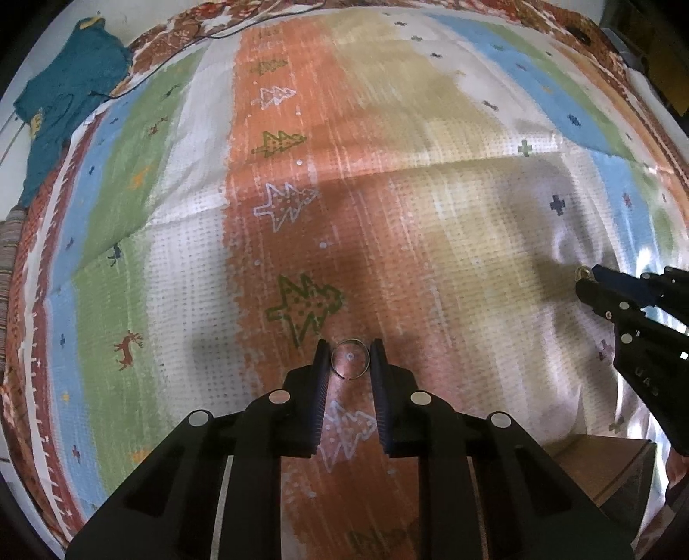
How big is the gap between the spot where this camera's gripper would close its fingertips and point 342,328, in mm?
13

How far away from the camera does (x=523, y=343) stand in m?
0.13

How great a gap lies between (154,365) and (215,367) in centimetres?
4.9

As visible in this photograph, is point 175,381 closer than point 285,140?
Yes

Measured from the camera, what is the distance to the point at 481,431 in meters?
0.06

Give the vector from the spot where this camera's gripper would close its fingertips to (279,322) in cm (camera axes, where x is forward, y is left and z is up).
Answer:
(0.5, 3.6, 1.4)

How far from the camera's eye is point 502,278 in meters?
0.14

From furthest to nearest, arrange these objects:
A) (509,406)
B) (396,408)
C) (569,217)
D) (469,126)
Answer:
1. (469,126)
2. (569,217)
3. (509,406)
4. (396,408)

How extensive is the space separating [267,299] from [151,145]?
227 mm

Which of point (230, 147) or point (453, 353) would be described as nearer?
point (453, 353)

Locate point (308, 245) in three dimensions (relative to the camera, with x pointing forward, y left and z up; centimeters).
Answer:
(14.7, 2.3, 2.2)

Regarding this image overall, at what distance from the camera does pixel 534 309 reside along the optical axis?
0.13m

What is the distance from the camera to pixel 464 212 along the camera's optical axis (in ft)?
0.49

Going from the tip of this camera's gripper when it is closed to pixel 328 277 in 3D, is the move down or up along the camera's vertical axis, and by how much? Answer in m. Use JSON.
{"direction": "up", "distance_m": 0.038}

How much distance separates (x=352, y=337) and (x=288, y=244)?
2.51 inches

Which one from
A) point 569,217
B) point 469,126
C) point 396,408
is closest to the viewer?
point 396,408

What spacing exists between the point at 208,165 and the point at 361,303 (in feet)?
0.52

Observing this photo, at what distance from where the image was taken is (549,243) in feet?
0.46

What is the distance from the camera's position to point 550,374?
0.12m

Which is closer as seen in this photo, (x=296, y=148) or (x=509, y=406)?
(x=509, y=406)

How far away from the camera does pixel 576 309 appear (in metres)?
0.13

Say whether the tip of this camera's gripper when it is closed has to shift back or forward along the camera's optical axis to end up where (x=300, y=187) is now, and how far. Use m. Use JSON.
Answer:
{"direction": "forward", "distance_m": 0.029}

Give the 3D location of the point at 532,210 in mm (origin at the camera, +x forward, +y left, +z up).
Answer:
(147, -127, 51)

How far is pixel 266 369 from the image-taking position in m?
0.13

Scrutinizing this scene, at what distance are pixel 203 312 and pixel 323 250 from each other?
80mm

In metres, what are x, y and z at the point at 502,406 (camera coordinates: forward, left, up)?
(0.119, -0.086, -0.069)

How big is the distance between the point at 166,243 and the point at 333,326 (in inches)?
5.10
